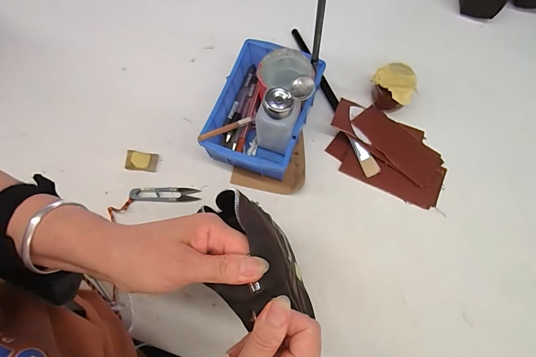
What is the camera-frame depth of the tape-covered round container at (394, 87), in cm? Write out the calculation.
Opposite edges: (394, 62), (394, 110)
Actual size across the view ≈ 7.8 cm
Apparent size = 110 - 62 = 48 px
Focal length ≈ 320 px
Depth = focal length * actual size / apparent size = 320 * 7.8 / 48 = 52.0 cm
